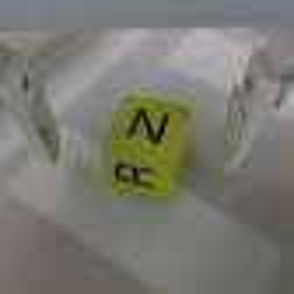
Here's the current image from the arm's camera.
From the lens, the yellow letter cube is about 16.8 cm away.
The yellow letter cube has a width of 3.5 cm.
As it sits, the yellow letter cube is 3.6 cm tall.
